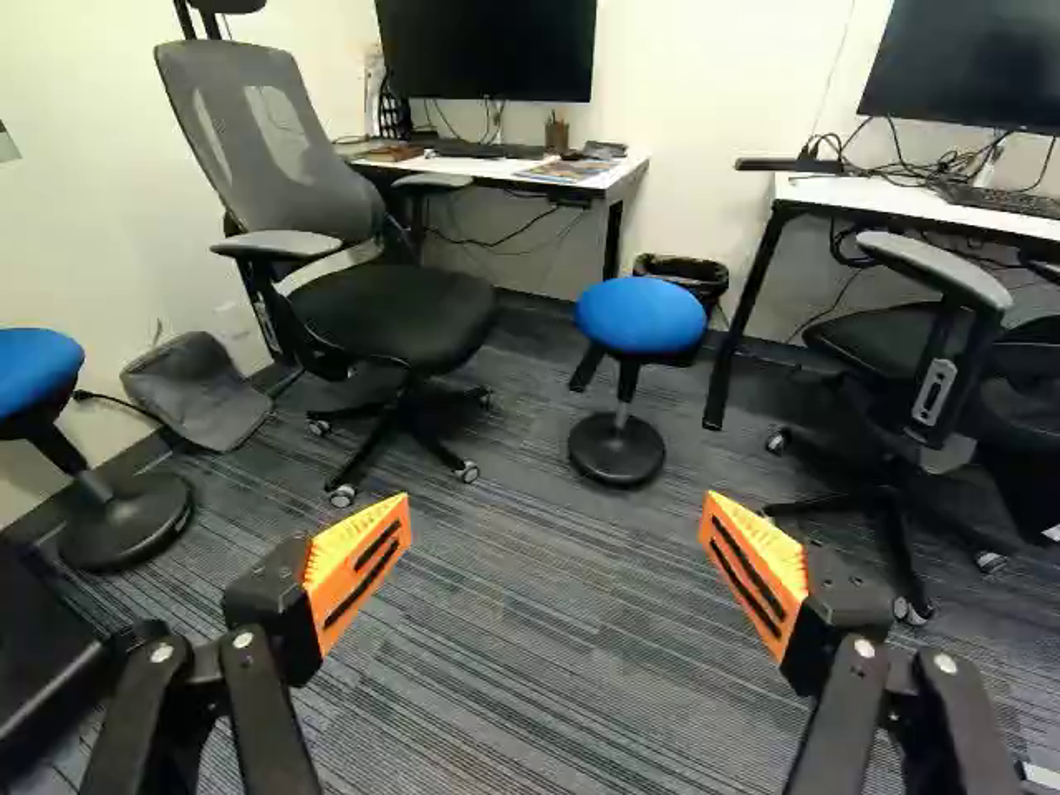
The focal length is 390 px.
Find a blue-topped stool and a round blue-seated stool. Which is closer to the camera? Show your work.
Blue-topped stool: at (130, 520), depth ≈ 104.2 cm
Round blue-seated stool: at (641, 322), depth ≈ 90.6 cm
Comparison: 90.6 < 104.2
Answer: round blue-seated stool
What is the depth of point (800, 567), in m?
0.129
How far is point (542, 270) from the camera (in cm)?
203.8
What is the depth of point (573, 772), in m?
0.742
